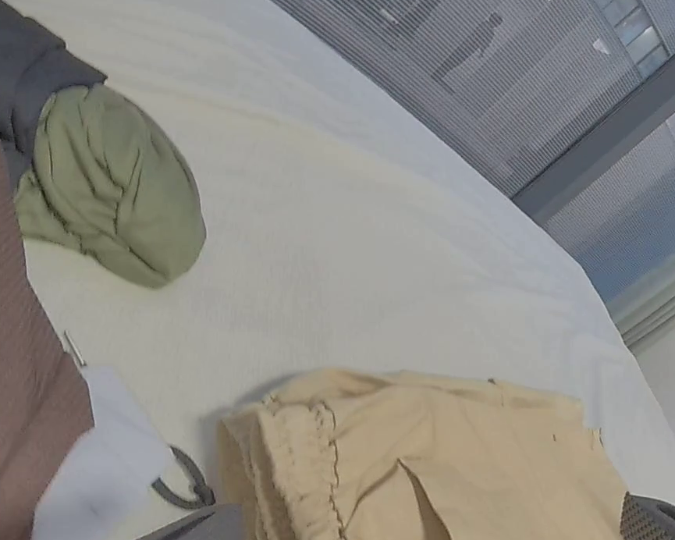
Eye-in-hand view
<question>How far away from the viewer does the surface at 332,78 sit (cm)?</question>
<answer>75.3 cm</answer>
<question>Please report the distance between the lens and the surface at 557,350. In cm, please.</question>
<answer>57.8 cm</answer>
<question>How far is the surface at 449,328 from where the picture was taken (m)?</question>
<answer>0.395 m</answer>
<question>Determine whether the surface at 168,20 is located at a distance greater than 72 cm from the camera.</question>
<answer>No</answer>
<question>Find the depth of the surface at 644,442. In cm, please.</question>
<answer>59.6 cm</answer>
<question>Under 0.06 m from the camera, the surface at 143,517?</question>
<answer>No</answer>
